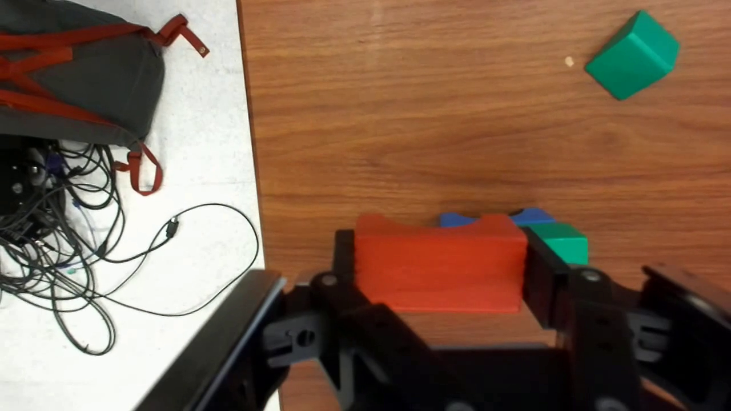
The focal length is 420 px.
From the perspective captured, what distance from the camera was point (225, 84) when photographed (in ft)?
3.26

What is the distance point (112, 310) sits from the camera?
3.830ft

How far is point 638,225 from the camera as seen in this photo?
25.0 cm

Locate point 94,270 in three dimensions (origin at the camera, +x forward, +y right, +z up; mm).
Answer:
(1146, -739, -177)

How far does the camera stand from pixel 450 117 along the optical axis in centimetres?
24.7

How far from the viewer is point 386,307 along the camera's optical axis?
0.10 m

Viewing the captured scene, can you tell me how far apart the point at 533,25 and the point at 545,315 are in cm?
16.9

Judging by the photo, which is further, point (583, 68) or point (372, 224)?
point (583, 68)

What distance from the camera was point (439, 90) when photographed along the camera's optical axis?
244 mm

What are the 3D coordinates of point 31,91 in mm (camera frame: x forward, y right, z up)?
(782, -621, 215)

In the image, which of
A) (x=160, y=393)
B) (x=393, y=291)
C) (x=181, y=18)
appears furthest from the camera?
(x=181, y=18)

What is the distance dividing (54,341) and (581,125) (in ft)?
4.85

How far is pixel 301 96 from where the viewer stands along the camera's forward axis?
0.833 feet

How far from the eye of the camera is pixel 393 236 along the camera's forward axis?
0.495ft

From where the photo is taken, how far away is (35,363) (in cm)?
124.4

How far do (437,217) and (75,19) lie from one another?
914 mm

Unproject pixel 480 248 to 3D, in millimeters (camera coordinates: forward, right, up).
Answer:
(148, 41, -15)

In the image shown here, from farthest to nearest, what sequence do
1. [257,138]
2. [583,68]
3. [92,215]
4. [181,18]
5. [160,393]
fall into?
[92,215] > [181,18] > [257,138] > [583,68] > [160,393]

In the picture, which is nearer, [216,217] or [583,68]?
[583,68]

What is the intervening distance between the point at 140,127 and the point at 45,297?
60.6 centimetres

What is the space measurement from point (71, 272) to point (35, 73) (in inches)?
23.72

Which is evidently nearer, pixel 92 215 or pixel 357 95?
pixel 357 95

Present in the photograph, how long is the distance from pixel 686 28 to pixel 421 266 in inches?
8.02
